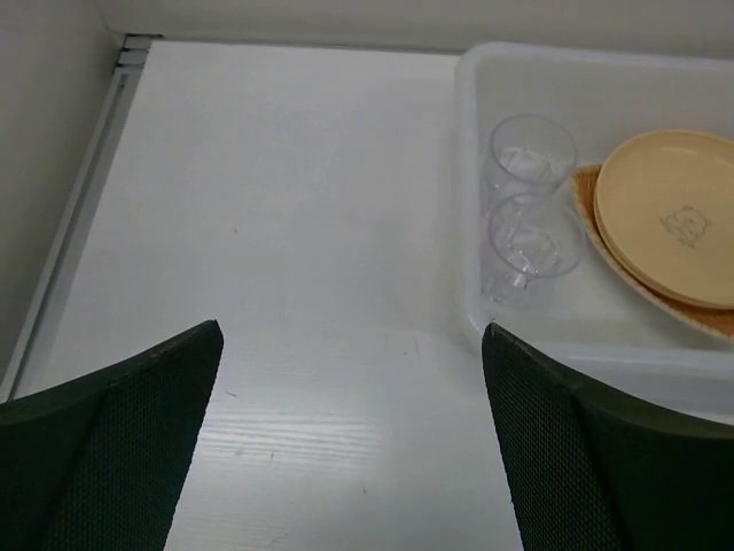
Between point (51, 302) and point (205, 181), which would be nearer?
point (51, 302)

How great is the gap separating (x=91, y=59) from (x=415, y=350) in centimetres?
55.3

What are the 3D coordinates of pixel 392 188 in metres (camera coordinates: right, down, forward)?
(0.029, -0.101, 0.500)

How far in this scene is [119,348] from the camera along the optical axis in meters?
0.421

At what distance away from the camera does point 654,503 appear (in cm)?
6.0

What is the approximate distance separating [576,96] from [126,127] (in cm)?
50.1

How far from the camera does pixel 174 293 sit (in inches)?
17.51

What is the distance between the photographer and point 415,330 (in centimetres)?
43.5

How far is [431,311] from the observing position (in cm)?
44.3

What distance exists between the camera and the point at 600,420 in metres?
0.073

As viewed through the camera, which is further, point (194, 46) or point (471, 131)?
point (194, 46)

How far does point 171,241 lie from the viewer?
0.468m

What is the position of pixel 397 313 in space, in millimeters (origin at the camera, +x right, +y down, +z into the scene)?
(30, 33, 441)

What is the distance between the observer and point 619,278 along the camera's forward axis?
0.463 meters

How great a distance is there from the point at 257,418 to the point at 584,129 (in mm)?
445

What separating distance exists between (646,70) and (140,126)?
1.796 ft

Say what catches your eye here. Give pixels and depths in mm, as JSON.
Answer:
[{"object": "cups", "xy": [530, 155], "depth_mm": 508}, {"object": "plate", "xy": [677, 211], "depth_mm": 454}]
